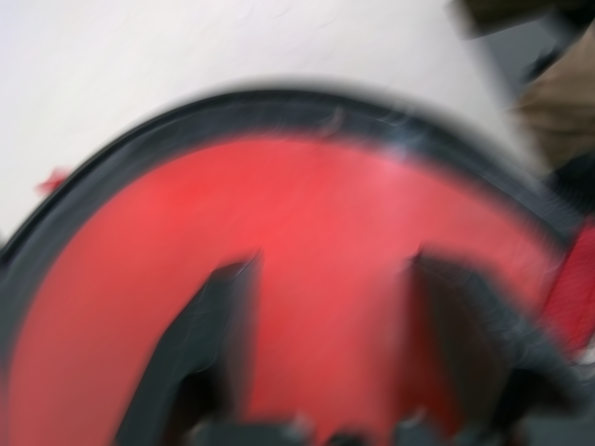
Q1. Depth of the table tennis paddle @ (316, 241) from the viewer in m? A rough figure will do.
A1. 0.12

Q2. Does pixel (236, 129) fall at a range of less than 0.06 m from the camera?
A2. no

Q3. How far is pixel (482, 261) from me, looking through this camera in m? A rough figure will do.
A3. 0.11

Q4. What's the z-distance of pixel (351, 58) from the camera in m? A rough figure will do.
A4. 0.18

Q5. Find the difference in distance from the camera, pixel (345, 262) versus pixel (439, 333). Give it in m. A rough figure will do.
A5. 0.03

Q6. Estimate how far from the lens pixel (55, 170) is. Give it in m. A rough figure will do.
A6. 0.16

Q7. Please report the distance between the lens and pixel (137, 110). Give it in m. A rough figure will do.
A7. 0.17

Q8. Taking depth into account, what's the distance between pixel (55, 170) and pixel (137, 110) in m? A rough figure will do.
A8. 0.05

